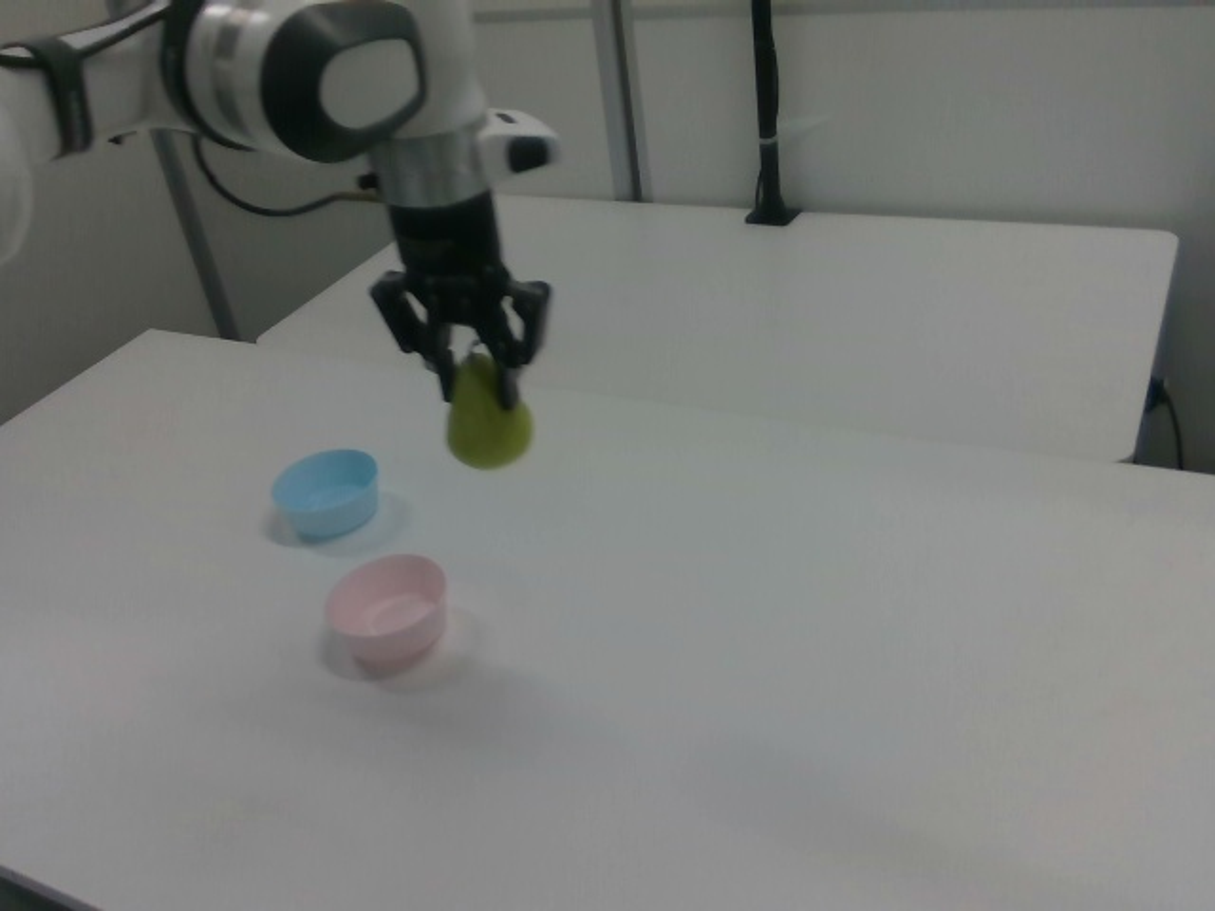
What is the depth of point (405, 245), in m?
0.802
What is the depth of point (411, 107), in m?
0.702
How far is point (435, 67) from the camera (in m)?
0.718
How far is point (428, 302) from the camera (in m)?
0.843
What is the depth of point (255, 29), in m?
0.647
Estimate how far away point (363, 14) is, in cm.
66.4
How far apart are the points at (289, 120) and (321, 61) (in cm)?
3.8
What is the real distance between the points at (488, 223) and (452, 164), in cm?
6.0
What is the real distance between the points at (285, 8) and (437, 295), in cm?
24.0
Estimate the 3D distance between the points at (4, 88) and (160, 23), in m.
0.120
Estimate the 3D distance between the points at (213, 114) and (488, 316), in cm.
23.9
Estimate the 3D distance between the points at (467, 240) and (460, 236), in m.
0.007
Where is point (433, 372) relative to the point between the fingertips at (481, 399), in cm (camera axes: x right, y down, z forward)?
-3.6, -2.0, -0.9
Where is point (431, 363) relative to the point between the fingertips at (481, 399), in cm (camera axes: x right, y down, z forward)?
-3.6, -2.7, -2.1
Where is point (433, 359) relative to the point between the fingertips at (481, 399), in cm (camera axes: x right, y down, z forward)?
-3.4, -2.9, -2.5
